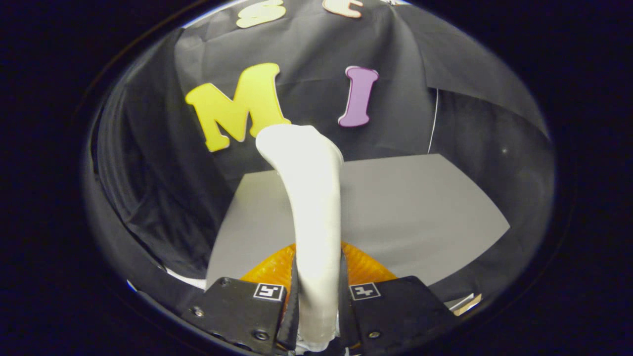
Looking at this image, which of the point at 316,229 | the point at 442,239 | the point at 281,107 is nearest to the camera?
the point at 316,229

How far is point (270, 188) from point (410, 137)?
0.672 metres

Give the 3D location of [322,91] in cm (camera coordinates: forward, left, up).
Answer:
(48.1, -0.6, 36.3)

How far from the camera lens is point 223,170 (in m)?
0.597

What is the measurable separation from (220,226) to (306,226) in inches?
7.77

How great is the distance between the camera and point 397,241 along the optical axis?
0.177 m

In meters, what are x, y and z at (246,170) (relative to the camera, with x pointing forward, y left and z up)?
(0.614, 0.311, 0.046)

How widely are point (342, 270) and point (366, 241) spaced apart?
0.106 m

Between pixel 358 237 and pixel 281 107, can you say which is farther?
pixel 281 107

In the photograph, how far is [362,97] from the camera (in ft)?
1.725

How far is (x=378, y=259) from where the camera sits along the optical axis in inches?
6.26

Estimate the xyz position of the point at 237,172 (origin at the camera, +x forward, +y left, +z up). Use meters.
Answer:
(0.610, 0.354, 0.040)

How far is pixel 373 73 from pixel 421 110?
11.48 inches

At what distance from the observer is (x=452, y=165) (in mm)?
318

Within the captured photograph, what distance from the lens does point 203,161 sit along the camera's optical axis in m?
0.198

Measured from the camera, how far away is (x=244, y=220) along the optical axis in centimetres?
22.7

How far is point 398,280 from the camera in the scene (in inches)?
2.48

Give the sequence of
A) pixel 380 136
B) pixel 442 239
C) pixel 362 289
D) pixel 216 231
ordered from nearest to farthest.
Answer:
pixel 362 289 < pixel 442 239 < pixel 216 231 < pixel 380 136

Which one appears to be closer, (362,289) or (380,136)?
(362,289)

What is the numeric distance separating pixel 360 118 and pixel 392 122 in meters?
0.159

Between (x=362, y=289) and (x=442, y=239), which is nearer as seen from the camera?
(x=362, y=289)

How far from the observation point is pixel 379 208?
23.2 cm

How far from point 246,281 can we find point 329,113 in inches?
23.54
